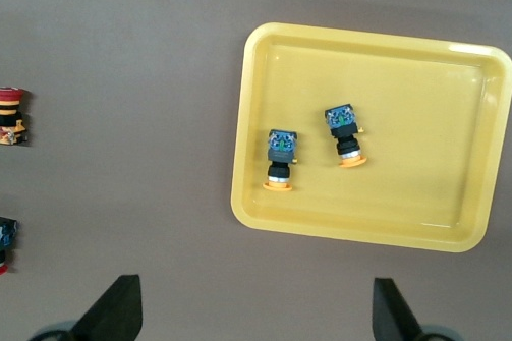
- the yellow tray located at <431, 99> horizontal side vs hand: right
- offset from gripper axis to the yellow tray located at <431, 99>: right 20.1 centimetres, then up 7.7 centimetres
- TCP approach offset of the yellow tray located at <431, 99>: 35.7 centimetres
